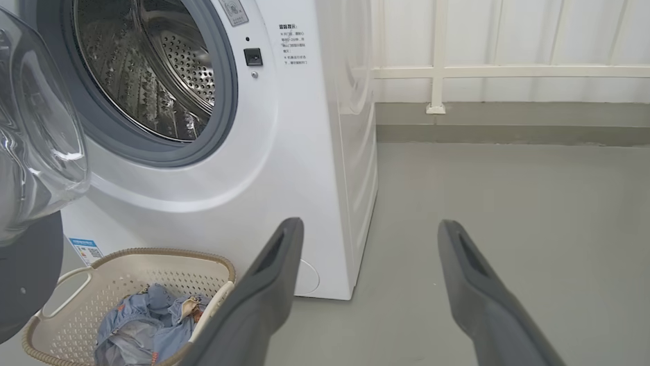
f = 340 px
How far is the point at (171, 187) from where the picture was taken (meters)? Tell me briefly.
The point at (171, 187) appears at a camera distance of 0.596 meters.
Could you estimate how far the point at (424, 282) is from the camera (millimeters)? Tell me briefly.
The point at (424, 282) appears at a camera distance of 661 millimeters.
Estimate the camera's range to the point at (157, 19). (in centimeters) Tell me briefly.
The point at (157, 19) lies at roughly 67.6 centimeters from the camera.
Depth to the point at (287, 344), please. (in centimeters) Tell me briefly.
The point at (287, 344) sits 59.8 centimeters from the camera.
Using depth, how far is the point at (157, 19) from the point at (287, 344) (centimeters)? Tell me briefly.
The distance separating the point at (157, 19) and the point at (287, 344) is roughly 64.7 centimeters.
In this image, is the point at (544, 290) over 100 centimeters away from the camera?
no
